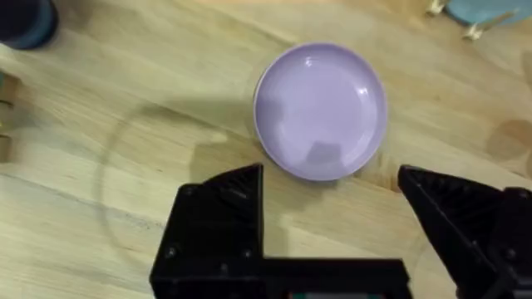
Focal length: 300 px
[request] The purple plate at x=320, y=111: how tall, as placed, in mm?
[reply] 21
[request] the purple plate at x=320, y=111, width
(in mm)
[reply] 173
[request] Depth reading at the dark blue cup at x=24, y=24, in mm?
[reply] 318
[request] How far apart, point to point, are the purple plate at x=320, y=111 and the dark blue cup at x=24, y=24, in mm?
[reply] 348
